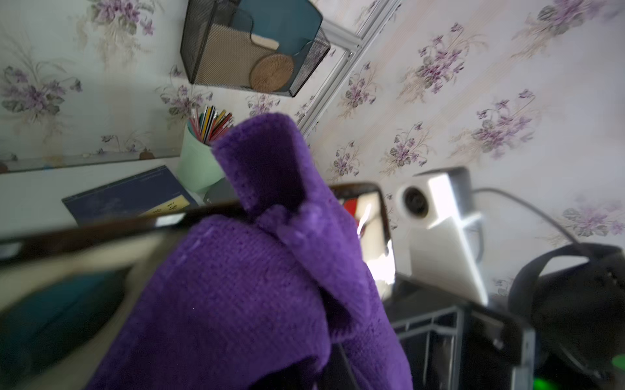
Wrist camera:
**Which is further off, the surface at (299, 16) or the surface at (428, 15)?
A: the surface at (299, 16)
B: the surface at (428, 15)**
B

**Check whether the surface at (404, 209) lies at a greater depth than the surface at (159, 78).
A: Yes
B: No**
B

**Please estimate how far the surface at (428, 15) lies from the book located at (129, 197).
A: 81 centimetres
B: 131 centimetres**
A

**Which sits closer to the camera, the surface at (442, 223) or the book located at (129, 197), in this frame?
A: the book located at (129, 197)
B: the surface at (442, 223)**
B

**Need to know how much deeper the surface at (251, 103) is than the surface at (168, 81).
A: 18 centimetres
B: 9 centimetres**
A

